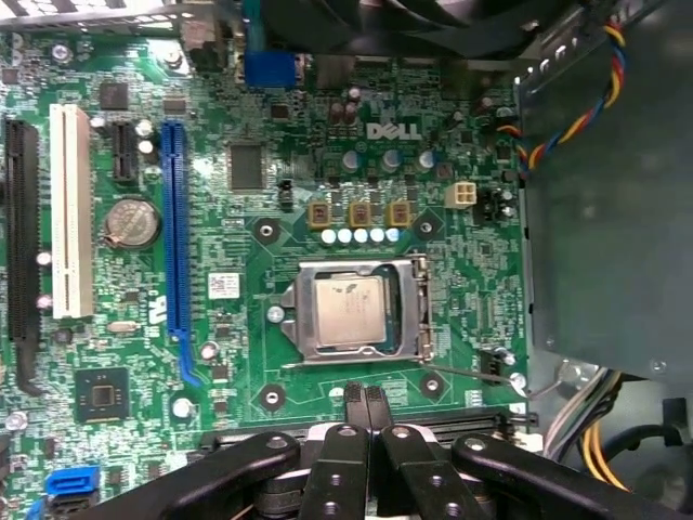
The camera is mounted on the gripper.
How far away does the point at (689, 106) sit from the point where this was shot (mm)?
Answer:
134 millimeters.
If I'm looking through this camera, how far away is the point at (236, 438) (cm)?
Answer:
19 centimeters.
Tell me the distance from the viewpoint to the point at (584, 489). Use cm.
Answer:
9 centimeters.
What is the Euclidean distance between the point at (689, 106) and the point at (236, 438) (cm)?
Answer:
21 centimeters.
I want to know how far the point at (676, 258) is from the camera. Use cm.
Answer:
14 centimeters.
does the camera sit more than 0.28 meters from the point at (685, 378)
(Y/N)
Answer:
N.
